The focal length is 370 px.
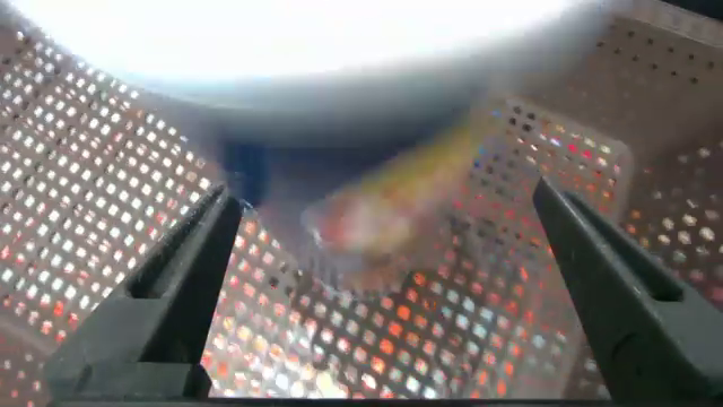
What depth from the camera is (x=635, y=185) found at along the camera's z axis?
0.736 feet

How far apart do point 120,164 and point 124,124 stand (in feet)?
0.088

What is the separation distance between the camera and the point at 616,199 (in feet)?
0.748

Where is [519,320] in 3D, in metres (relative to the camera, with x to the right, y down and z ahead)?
(0.086, 0.060, 0.205)

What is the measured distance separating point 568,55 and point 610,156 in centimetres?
7.0

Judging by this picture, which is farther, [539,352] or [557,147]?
[557,147]

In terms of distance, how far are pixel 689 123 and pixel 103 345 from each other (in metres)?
0.292

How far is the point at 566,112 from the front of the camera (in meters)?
0.255

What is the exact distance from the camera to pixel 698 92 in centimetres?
21.4

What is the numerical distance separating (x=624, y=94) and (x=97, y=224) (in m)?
0.336

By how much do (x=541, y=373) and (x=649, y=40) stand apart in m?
0.196

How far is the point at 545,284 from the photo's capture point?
0.212 m

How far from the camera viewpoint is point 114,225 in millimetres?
230

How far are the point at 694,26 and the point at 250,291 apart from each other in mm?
284

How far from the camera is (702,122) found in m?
0.214

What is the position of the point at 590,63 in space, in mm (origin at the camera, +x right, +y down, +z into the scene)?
(142, -91, 232)

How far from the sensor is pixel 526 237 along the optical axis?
0.732 feet

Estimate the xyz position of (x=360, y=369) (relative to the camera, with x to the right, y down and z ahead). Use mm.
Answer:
(0, 85, 203)

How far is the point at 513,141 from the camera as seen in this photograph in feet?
0.838
